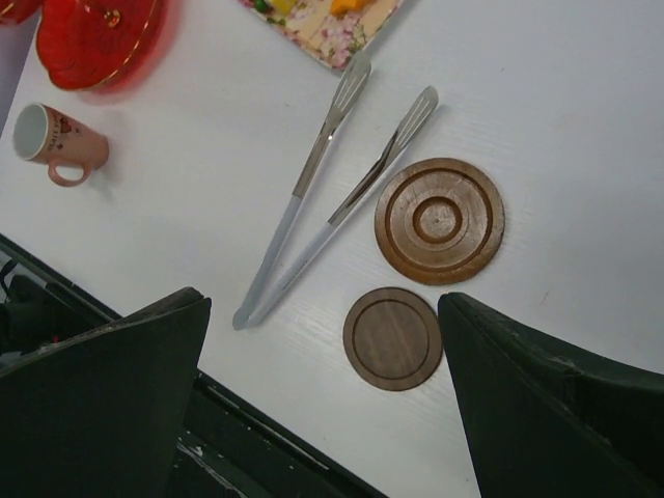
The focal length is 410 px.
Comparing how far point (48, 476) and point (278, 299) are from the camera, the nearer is point (48, 476).
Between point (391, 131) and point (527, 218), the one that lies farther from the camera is point (391, 131).
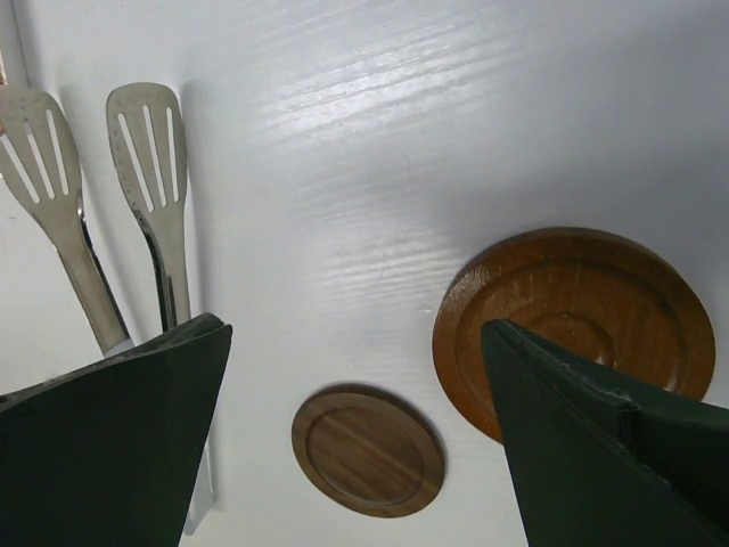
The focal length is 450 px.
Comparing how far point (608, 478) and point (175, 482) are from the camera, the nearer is point (608, 478).
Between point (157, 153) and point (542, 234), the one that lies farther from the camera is point (157, 153).
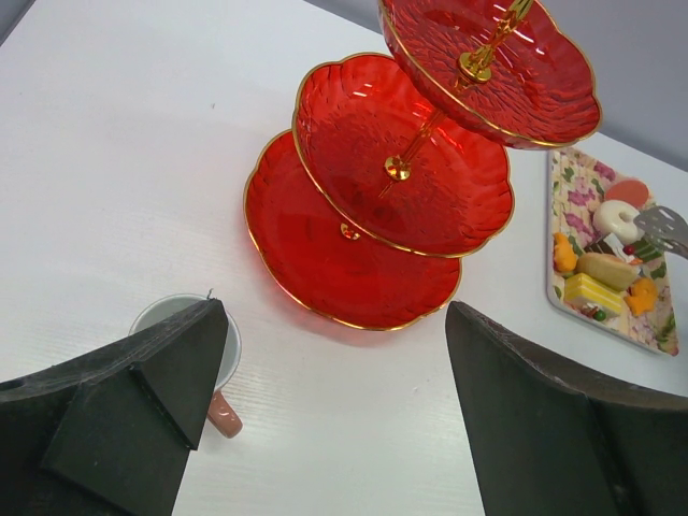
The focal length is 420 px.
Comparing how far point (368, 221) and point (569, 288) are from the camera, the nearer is point (368, 221).
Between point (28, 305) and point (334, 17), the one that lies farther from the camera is point (334, 17).
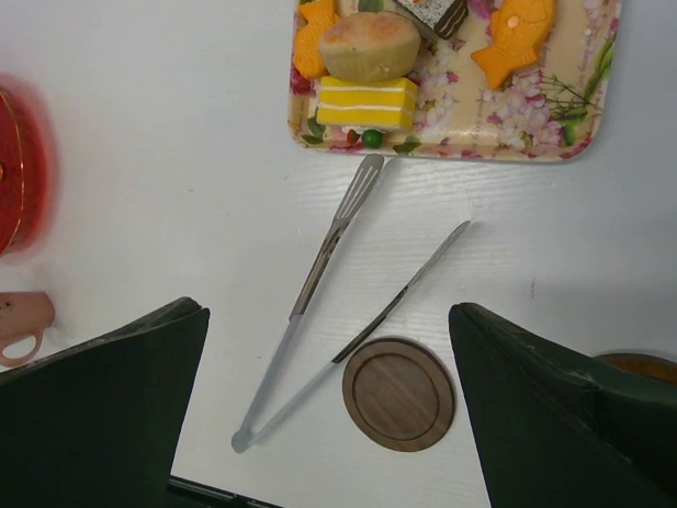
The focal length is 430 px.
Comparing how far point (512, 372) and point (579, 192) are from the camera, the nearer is point (512, 372).
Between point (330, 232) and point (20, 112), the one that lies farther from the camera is point (20, 112).
